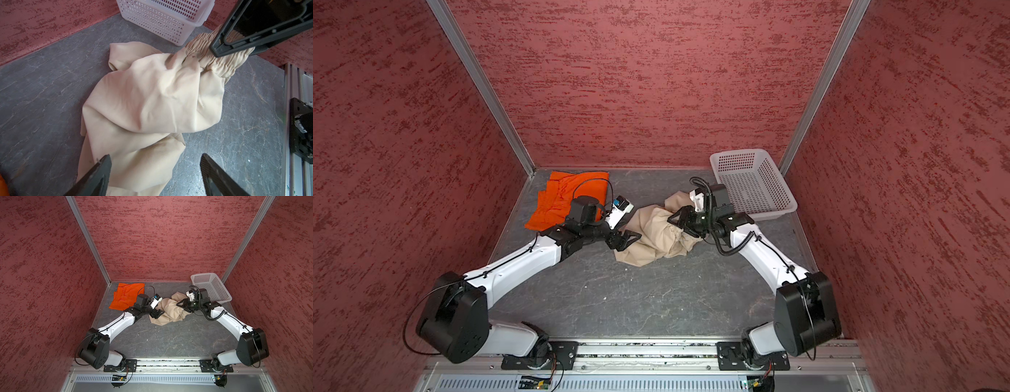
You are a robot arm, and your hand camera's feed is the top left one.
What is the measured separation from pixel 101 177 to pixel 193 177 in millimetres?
220

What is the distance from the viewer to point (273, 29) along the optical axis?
9.3cm

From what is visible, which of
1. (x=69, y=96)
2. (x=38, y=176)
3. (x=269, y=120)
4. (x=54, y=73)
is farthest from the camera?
(x=269, y=120)

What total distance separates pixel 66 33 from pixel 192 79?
45.3 cm

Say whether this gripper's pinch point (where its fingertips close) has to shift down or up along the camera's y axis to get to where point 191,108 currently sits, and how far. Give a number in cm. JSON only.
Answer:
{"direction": "up", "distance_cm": 3.5}

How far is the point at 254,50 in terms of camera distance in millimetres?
149

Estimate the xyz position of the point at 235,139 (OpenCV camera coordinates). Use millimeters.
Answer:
(208, 104, 288)

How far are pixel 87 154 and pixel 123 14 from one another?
46.9 centimetres

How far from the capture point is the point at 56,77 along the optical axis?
0.293 m

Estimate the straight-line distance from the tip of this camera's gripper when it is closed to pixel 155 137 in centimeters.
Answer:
9.3

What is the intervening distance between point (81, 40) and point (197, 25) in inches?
14.82

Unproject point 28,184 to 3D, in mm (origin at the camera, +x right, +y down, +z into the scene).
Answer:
(-220, 141, 190)

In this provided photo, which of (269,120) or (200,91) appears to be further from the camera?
(269,120)

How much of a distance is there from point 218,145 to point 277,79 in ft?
1.333

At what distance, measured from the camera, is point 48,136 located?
228 millimetres

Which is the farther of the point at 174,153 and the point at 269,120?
the point at 269,120

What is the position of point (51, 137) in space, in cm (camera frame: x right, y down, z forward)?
(-21.5, 7.8, 22.8)

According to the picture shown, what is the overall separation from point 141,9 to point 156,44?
0.114 m

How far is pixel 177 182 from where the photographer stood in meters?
0.224

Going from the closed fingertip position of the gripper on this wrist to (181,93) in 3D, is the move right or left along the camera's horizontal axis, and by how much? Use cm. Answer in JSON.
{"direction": "right", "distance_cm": 3.8}

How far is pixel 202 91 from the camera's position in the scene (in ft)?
0.551

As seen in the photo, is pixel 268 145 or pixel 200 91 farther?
pixel 268 145

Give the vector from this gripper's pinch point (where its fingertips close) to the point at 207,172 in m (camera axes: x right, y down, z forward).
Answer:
(0.040, 0.002, -0.011)

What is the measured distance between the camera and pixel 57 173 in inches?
7.99

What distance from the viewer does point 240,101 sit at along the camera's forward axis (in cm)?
35.2

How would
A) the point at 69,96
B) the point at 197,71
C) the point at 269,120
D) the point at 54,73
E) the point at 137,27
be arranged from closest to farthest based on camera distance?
the point at 197,71, the point at 69,96, the point at 54,73, the point at 269,120, the point at 137,27

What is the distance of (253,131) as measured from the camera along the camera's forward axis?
12.11 inches
